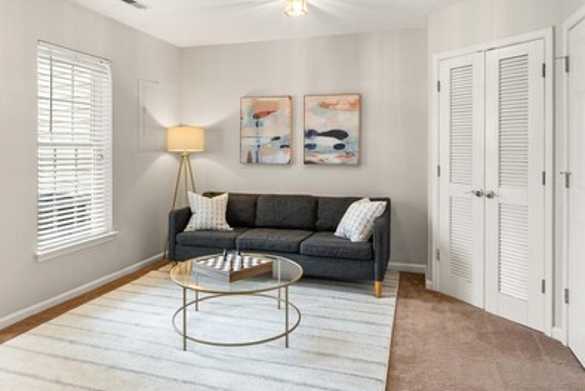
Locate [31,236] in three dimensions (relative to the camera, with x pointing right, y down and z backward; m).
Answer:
(-2.09, 0.32, -3.60)

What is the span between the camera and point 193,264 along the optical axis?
3.42 meters

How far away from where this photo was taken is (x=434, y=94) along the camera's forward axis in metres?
4.23

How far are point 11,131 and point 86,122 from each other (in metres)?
0.88

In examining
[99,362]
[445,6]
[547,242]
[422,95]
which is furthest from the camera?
[422,95]

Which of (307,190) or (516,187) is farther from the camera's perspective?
(307,190)

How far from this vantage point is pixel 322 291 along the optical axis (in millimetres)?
4297

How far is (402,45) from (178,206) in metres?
3.31

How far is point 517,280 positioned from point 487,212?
56 cm

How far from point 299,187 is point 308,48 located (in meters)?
1.63

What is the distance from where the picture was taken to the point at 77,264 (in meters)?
4.11

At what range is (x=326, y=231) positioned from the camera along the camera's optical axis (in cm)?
491

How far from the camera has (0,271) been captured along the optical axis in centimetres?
333

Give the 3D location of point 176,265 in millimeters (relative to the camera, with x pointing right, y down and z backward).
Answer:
(-897, 531, -3538)

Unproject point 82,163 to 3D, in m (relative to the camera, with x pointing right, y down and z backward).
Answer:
(-1.96, -0.30, -4.13)

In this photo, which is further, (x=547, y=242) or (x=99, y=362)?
(x=547, y=242)

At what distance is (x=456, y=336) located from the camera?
134 inches

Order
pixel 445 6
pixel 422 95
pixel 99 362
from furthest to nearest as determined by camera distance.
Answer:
pixel 422 95, pixel 445 6, pixel 99 362

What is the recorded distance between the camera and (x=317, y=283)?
178 inches

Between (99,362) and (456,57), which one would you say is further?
(456,57)

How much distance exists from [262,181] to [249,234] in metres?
1.03

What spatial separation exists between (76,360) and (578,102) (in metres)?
3.53

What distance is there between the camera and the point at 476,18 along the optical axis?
149 inches
